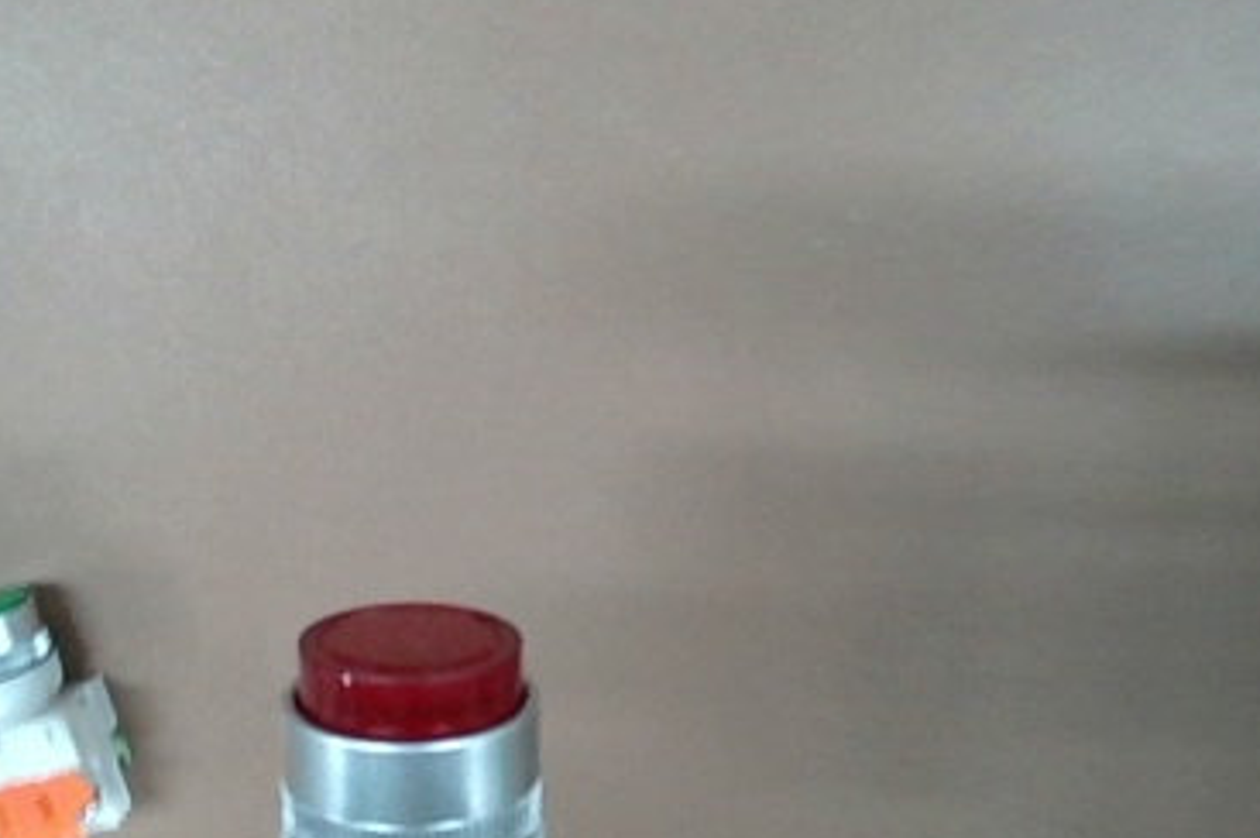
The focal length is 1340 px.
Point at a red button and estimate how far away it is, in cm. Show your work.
Position in the image: (393, 667)
Opposite edges: (300, 673), (520, 673)
Size in the image = 520 - 300 = 220 px
Actual size ≈ 2.2 cm
Distance = focal length × actual size / size in the image = 1340 × 2.2 / 220 = 13.4 cm
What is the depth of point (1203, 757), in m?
0.334
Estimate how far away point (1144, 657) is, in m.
0.328
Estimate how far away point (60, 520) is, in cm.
33.2
